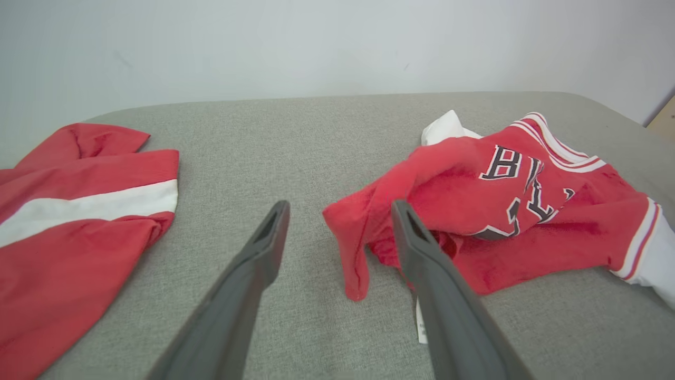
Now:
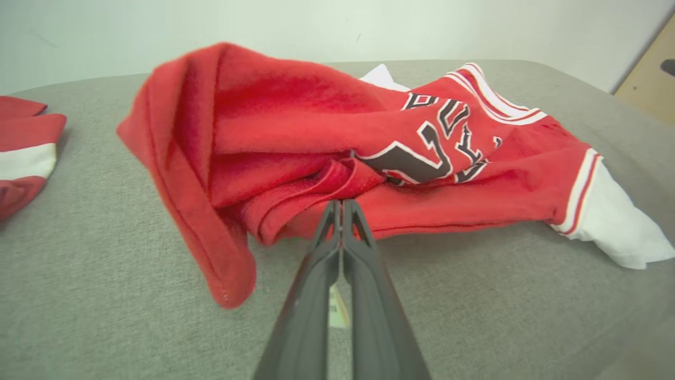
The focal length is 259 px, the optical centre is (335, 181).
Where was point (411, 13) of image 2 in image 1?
[458, 45]
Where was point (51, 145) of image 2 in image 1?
[174, 181]
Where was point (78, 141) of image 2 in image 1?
[190, 175]
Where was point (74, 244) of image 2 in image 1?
[214, 278]
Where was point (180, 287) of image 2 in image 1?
[312, 323]
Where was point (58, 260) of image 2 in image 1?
[204, 293]
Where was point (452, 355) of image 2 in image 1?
out of view
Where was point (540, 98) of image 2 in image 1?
[593, 141]
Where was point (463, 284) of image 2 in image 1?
[545, 330]
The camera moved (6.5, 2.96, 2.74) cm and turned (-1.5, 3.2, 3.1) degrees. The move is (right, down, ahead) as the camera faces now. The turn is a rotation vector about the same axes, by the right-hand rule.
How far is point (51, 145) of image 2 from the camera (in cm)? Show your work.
Match in image 1: (174, 181)
Lens distortion: too large to triangulate
Depth ≈ 18.6 cm
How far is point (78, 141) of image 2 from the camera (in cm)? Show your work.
Match in image 1: (190, 175)
Lens distortion: too large to triangulate
Depth ≈ 20.8 cm
